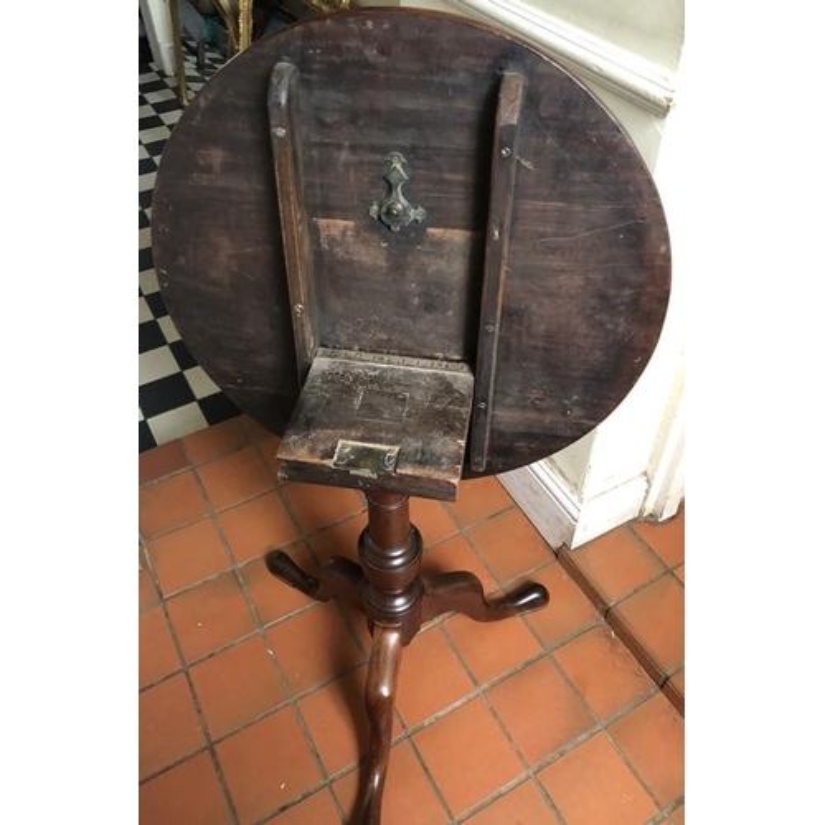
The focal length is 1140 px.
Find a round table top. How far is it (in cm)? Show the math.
Pixel: (434, 256)
Opposite edges: (162, 157), (667, 291)
Span in the image = √((667 - 162)² + (291 - 157)²) = 522 px
True span ≈ 73.5 cm
Distance from the camera = focal length × true span / span in the image = 1140 × 73.5 / 522 = 160.5 cm
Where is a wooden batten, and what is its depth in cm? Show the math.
Pixel: (497, 259)
Opposite edges: (477, 471), (513, 71)
Span in the image = √((513 - 477)² + (471 - 71)²) = 402 px
True span ≈ 54.8 cm
Distance from the camera = focal length × true span / span in the image = 1140 × 54.8 / 402 = 155.4 cm
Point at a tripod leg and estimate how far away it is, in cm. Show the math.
Pixel: (476, 599)
Opposite edges: (423, 596), (548, 601)
Span in the image = √((548 - 423)² + (601 - 596)²) = 125 px
True span ≈ 23.5 cm
Distance from the camera = focal length × true span / span in the image = 1140 × 23.5 / 125 = 214.3 cm
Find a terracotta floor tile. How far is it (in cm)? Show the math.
Pixel: (467, 756)
Opposite edges: (454, 711), (480, 801)
Span in the image = √((480 - 454)² + (801 - 711)²) = 94 px
True span ≈ 16.5 cm
Distance from the camera = focal length × true span / span in the image = 1140 × 16.5 / 94 = 200.1 cm
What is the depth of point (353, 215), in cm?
162.0
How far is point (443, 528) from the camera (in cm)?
237.9
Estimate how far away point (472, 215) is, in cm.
159.0
